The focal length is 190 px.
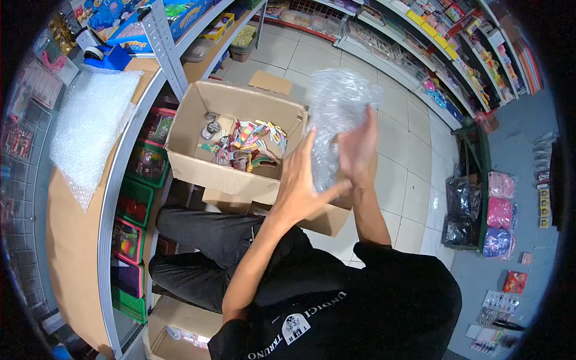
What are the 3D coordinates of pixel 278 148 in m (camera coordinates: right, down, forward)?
(-0.013, -0.123, 0.642)

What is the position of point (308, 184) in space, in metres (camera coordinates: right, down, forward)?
(0.041, 0.002, 0.287)

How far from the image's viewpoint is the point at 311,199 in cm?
29.5

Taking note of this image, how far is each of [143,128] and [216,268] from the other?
538 mm

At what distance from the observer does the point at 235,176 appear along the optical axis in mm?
438

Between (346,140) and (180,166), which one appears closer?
(346,140)

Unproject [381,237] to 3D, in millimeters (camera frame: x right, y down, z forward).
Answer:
(209, 115, 339)

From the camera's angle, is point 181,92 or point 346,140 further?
point 181,92

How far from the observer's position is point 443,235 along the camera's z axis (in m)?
1.304

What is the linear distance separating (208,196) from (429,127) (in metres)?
2.063

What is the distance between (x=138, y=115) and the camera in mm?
281

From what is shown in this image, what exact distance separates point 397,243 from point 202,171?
56.72 inches

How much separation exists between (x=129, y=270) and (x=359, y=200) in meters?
0.746

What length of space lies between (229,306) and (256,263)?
0.120 meters

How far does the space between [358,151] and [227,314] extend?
1.309 ft

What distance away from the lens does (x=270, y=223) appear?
313 millimetres

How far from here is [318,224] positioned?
58.6cm

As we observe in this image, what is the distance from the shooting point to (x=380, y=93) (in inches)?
10.95

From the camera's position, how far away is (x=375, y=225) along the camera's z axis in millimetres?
334

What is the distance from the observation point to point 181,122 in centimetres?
44.3

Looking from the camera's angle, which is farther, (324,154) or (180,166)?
(180,166)
